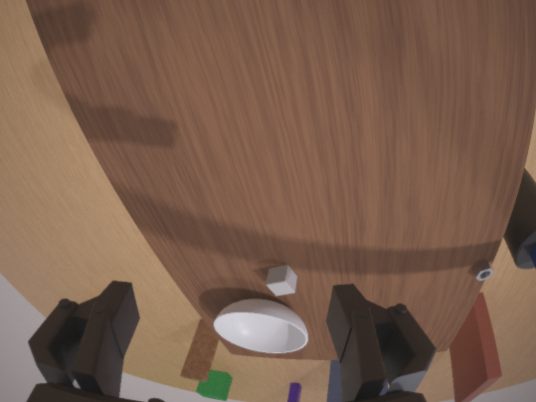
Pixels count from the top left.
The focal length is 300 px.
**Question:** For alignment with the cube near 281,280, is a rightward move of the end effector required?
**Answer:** Yes

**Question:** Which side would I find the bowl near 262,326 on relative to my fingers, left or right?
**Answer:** Pretty sure it's right.

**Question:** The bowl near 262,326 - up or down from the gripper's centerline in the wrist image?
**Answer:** In the picture, down.

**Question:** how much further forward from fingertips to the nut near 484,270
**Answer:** 160 millimetres along the approach axis.

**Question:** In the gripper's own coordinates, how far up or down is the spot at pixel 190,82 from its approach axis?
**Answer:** Move 89 millimetres up.

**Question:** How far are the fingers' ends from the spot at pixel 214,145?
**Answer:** 209 millimetres, roughly.

